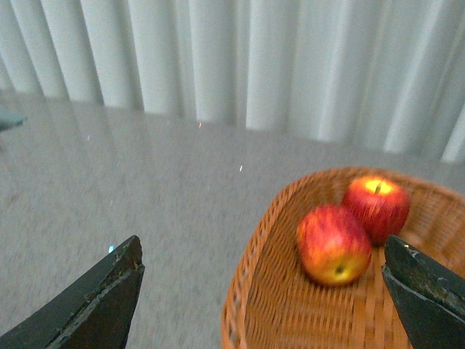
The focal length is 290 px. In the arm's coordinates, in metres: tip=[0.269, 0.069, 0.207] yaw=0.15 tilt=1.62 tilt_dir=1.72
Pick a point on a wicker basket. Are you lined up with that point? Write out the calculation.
Wicker basket: pixel (275, 308)
Going straight down, the gripper lands: below the picture
Gap right in the picture ≈ 0.031 m
Gap up in the picture ≈ 0.100 m
Picture right, in the arm's axes = (cos(yaw), sin(yaw)) = (cos(0.15), sin(0.15)) = (0.989, 0.149)
Picture up, in the arm's axes = (-sin(yaw), cos(yaw)) = (-0.149, 0.989)
Move = gap right × picture right + gap up × picture up = 0.031 × (0.989, 0.149) + 0.100 × (-0.149, 0.989) = (0.016, 0.104) m
Goal = tip + move = (0.269, 0.069) + (0.016, 0.104) = (0.285, 0.173) m
Length of the move = √(0.016² + 0.104²) = 0.105 m
Lined up (within 0.02 m)? 0.105 ≥ 0.02, so no
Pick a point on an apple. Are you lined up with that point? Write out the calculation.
Apple: pixel (333, 241)
Going straight down, the gripper lands: below the picture
Gap right in the picture ≈ 0.081 m
Gap up in the picture ≈ 0.120 m
Picture right, in the arm's axes = (cos(yaw), sin(yaw)) = (cos(0.15), sin(0.15)) = (0.989, 0.149)
Picture up, in the arm's axes = (-sin(yaw), cos(yaw)) = (-0.149, 0.989)
Move = gap right × picture right + gap up × picture up = 0.081 × (0.989, 0.149) + 0.120 × (-0.149, 0.989) = (0.062, 0.131) m
Goal = tip + move = (0.269, 0.069) + (0.062, 0.131) = (0.331, 0.200) m
Length of the move = √(0.062² + 0.131²) = 0.145 m
Lined up (within 0.02 m)? 0.145 ≥ 0.02, so no
